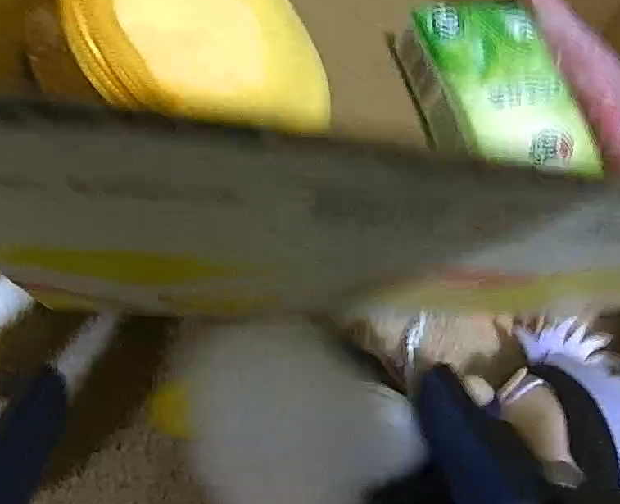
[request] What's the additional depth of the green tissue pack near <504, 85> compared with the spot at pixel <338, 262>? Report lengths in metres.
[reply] approx. 0.077 m
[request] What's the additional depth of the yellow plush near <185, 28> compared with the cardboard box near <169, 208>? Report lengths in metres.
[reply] approx. 0.047 m
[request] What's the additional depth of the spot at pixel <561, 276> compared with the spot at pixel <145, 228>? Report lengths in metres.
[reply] approx. 0.034 m
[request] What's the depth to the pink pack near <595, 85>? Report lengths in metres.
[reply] approx. 0.162 m
